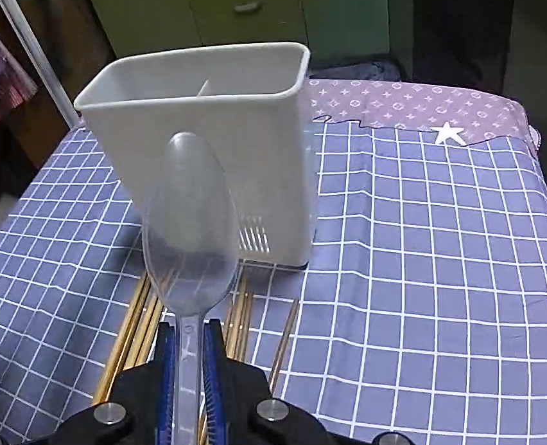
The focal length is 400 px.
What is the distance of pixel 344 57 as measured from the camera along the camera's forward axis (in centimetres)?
178.8

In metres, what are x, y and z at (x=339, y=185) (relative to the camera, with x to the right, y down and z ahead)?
(0.062, -0.034, 0.363)

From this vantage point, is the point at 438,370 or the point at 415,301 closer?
the point at 438,370

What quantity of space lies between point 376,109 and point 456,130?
96mm

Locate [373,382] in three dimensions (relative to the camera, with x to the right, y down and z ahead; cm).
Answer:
(7.2, 10.5, 24.7)

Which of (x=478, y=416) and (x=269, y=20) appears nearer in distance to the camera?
(x=478, y=416)

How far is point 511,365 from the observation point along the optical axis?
0.24m

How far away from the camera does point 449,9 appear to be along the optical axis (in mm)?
1052

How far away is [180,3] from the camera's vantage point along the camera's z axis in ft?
4.88

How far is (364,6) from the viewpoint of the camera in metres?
1.57

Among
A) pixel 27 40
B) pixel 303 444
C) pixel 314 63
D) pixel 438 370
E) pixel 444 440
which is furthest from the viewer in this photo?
pixel 314 63

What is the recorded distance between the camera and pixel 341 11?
1.59m

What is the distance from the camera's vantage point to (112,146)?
0.794 feet

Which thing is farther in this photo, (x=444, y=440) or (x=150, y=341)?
(x=150, y=341)

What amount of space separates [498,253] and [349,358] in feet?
0.52

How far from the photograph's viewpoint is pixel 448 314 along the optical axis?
0.27 m

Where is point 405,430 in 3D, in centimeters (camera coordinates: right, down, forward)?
(9.2, 13.0, 22.2)

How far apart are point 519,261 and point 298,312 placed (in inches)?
7.69

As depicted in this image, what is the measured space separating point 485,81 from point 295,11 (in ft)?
3.05

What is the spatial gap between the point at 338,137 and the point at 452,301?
0.21 metres

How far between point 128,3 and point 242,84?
5.166 feet

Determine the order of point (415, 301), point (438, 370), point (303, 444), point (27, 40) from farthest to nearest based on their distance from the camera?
point (27, 40), point (415, 301), point (438, 370), point (303, 444)

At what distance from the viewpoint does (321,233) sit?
333mm
